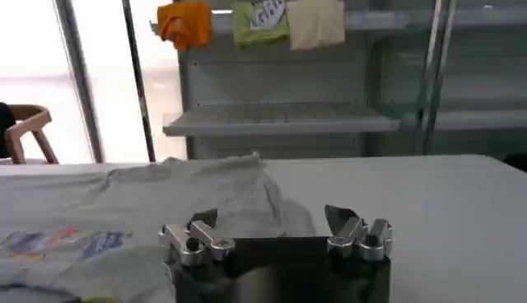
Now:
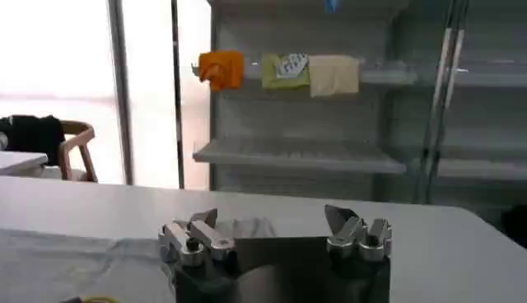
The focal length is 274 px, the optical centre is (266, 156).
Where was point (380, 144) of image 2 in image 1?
[369, 101]
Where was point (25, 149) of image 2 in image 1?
out of view
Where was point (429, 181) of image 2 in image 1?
[426, 135]
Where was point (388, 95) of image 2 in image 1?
[375, 47]
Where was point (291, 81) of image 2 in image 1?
[268, 32]
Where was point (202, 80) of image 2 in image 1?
[164, 39]
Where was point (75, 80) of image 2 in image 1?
[18, 55]
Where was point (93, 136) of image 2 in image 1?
[49, 119]
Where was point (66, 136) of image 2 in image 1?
[17, 122]
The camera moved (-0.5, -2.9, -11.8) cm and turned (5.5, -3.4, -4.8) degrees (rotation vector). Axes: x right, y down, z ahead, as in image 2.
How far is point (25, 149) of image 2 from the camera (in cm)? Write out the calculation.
Match in image 1: out of view, so can't triangulate
Depth by eye ≈ 158.0 cm
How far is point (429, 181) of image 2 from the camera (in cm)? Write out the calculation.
Match in image 1: (426, 135)
Lens distortion: small
Without the rotation = (426, 135) rotated by (-5.5, 3.4, 4.8) degrees = (449, 176)
Shift in x = 449 - 429 = 20 px
Pixels from centre = 449 - 266 = 183 px
Depth = (focal length * move right - pixels from centre * move ahead) / shift = (274 * (-0.5) - 183 * (-11.8)) / 20 = (-137 - (-2159.4)) / 20 = 2022.4 / 20 = 101.1 cm
